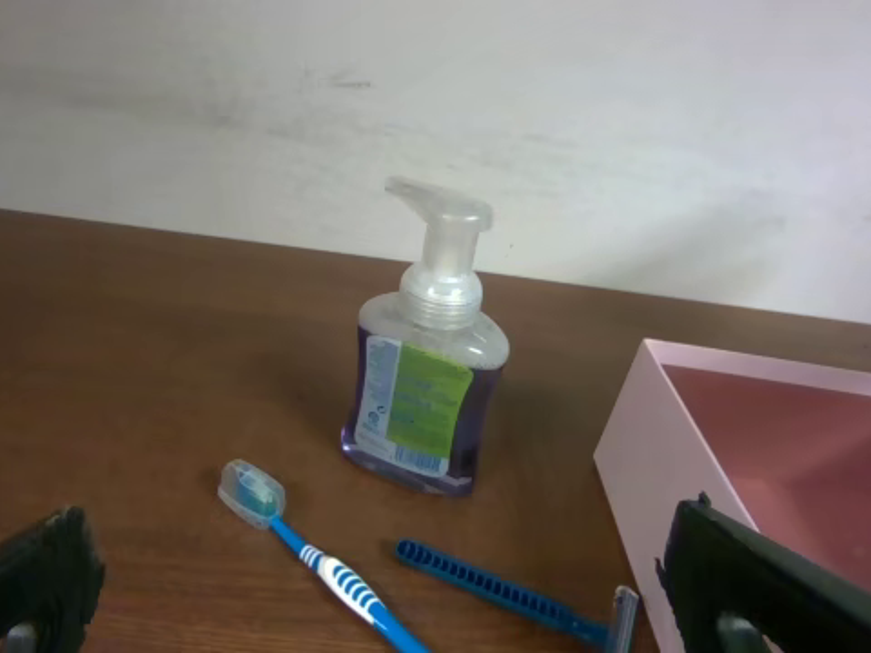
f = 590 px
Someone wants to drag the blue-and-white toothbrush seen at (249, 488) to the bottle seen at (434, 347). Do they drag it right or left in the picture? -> Right
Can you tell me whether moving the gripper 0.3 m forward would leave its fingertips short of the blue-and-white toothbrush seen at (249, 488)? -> Nope
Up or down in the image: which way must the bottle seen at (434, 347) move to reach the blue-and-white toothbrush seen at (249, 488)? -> Down
